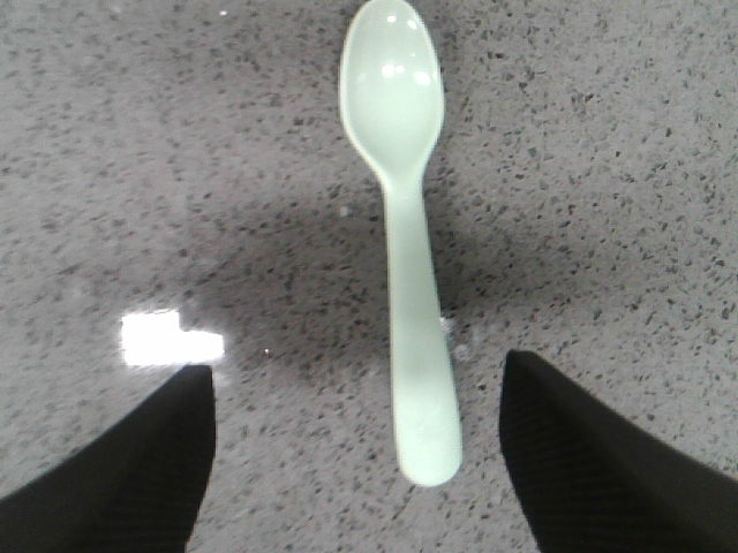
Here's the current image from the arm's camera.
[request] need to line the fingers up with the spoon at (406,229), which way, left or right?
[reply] Right.
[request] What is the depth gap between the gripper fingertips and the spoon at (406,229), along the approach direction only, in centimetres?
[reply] 7.1 cm in the pointing direction.
